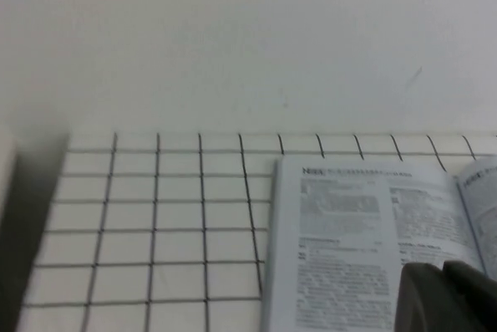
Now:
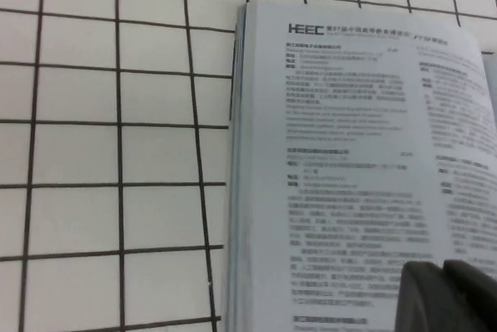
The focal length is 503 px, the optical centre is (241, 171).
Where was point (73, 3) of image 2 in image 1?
[174, 168]
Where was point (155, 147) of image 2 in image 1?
[227, 244]
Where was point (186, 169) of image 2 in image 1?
[247, 256]
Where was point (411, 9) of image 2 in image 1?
[400, 154]
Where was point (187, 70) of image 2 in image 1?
[246, 200]
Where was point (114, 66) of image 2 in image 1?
[199, 200]
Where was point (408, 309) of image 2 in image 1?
on the gripper
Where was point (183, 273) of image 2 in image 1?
[248, 317]
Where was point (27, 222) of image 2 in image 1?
[151, 286]
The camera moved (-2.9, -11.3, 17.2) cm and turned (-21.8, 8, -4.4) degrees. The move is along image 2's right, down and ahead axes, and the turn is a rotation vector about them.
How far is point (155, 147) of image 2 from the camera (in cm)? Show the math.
Same point in image 1: (227, 244)
Lens distortion: small
Corrected for the turn = (227, 244) rotated by (21.8, -8, 4.4) degrees = (156, 45)
Disparity in y = 45 - 147 = -102 px
Pixels from centre = 45 - 171 = -126 px
Depth = (focal length · move down - pixels from centre · move ahead) / disparity = (503 · (-11.3) - (-126) · 17.2) / (-102) = (-5683.9 - (-2167.2)) / (-102) = -3516.7 / (-102) = 34.5 cm
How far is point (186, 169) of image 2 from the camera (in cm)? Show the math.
Same point in image 1: (247, 256)
Lens distortion: small
Corrected for the turn = (247, 256) rotated by (21.8, -8, 4.4) degrees = (176, 59)
Disparity in y = 59 - 169 = -110 px
Pixels from centre = 59 - 171 = -112 px
Depth = (focal length · move down - pixels from centre · move ahead) / disparity = (503 · (-11.3) - (-112) · 17.2) / (-110) = (-5683.9 - (-1926.4)) / (-110) = -3757.5 / (-110) = 34.2 cm
